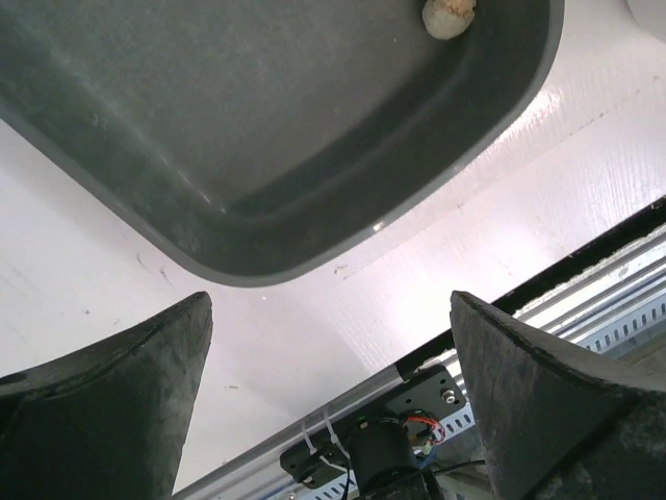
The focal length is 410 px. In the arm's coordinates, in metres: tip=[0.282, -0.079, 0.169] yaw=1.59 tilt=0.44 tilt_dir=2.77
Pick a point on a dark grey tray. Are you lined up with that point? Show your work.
Dark grey tray: pixel (253, 132)
Going straight down, the gripper lands at: (293, 180)
Gap right in the picture ≈ -0.024 m
Gap up in the picture ≈ 0.033 m
Picture right, in the arm's axes = (cos(yaw), sin(yaw)) = (cos(1.59), sin(1.59)) = (-0.019, 1.000)
Picture up, in the arm's axes = (-sin(yaw), cos(yaw)) = (-1.000, -0.019)
Move = gap right × picture right + gap up × picture up = -0.024 × (-0.019, 1.000) + 0.033 × (-1.000, -0.019) = (-0.033, -0.025) m
Goal = tip + move = (0.282, -0.079) + (-0.033, -0.025) = (0.249, -0.104) m
Distance to move = √((-0.033)² + (-0.025)²) = 0.041 m
Lined up (within 0.02 m)? 0.041 ≥ 0.02, so no
